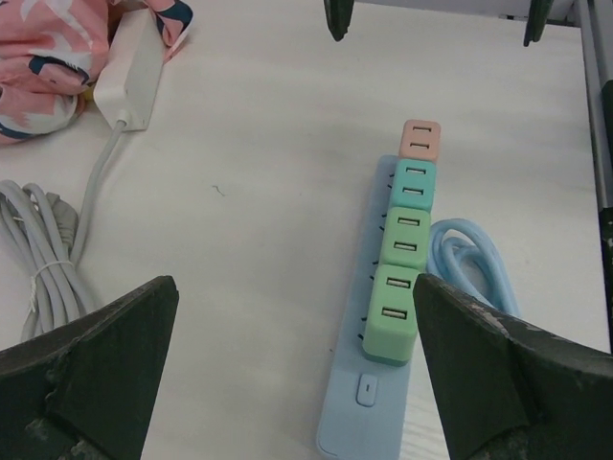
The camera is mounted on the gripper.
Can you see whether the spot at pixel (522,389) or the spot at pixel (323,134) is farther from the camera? spot at pixel (323,134)
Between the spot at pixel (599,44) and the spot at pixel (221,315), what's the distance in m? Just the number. 0.519
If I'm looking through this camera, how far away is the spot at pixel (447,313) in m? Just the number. 0.116
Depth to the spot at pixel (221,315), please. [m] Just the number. 0.290
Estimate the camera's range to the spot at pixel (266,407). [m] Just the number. 0.252
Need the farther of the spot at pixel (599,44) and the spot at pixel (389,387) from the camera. spot at pixel (599,44)
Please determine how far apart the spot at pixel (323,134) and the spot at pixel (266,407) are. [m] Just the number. 0.253
